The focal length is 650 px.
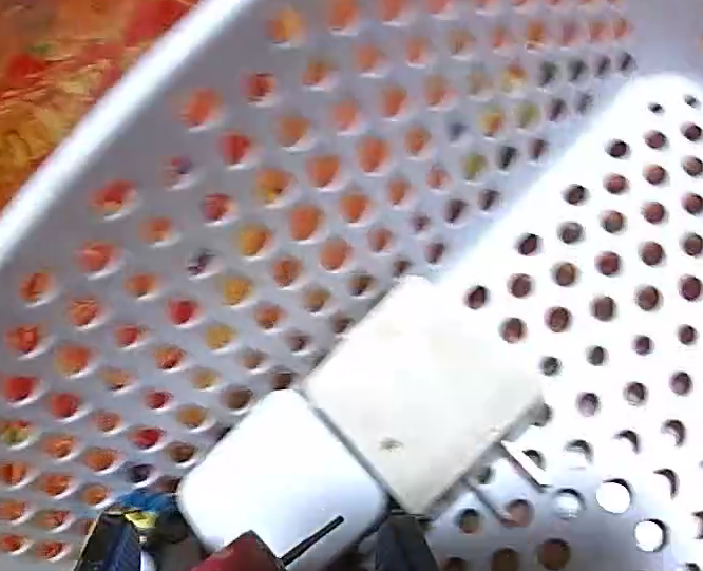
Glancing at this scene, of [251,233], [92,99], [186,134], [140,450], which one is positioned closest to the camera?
[186,134]

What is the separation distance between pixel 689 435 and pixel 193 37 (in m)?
0.15

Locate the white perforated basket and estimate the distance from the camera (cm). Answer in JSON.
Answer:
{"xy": [379, 49], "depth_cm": 13.3}

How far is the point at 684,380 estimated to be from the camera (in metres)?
0.17

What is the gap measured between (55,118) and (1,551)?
254mm

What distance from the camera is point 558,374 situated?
0.17 meters

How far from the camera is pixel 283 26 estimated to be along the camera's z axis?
0.376 feet

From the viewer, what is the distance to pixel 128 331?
13.7cm

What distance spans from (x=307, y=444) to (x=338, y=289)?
0.04 metres

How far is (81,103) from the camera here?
1.068 feet

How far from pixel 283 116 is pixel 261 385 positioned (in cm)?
8.0

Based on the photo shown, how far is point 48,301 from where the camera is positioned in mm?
117

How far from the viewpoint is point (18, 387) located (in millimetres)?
125

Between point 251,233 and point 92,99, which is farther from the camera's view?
point 92,99

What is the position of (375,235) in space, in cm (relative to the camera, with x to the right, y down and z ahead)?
(0.6, -1.3, 17.1)

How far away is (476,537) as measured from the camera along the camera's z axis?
165 millimetres

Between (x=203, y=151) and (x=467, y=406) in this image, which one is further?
(x=467, y=406)

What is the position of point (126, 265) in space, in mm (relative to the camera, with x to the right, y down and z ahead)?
(-45, -5, 125)
